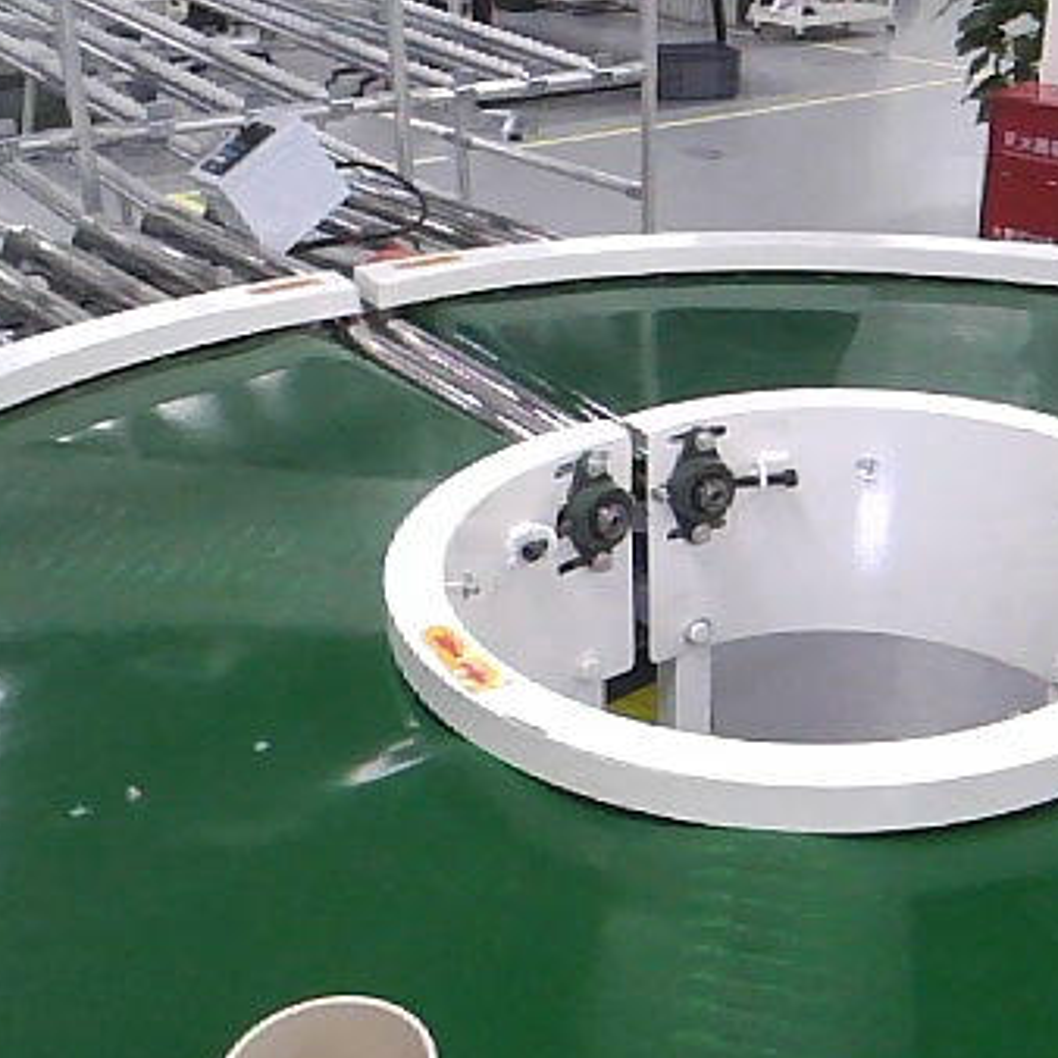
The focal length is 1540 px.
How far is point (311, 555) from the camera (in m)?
1.168
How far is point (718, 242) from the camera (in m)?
1.842
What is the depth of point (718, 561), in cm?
140.1
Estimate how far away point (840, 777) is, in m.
0.846
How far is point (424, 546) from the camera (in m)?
1.102
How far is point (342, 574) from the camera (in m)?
1.145
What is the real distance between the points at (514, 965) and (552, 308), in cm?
113.2
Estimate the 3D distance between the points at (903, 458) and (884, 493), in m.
0.040
